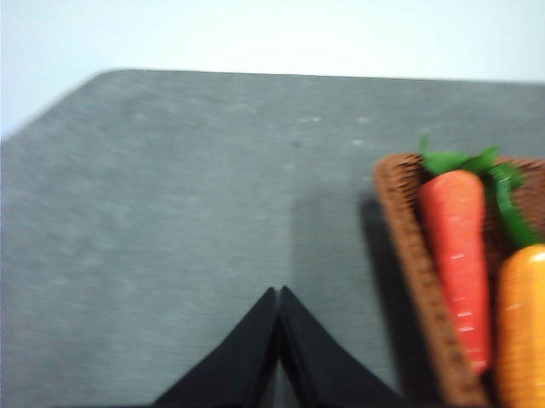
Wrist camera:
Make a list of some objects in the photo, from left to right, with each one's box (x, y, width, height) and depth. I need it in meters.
brown basket: [375, 153, 170, 253]; 0.311 m
red carrot: [420, 170, 71, 203]; 0.267 m
green chili pepper: [488, 165, 54, 83]; 0.283 m
yellow corn: [496, 244, 49, 164]; 0.189 m

